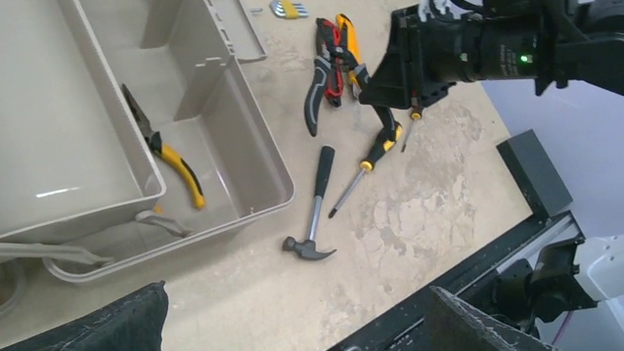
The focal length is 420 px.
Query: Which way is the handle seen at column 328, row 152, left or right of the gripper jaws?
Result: right
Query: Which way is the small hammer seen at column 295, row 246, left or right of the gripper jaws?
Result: left
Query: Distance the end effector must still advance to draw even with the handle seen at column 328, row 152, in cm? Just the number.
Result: 37.0
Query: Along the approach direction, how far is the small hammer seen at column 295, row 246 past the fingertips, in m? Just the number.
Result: 0.227
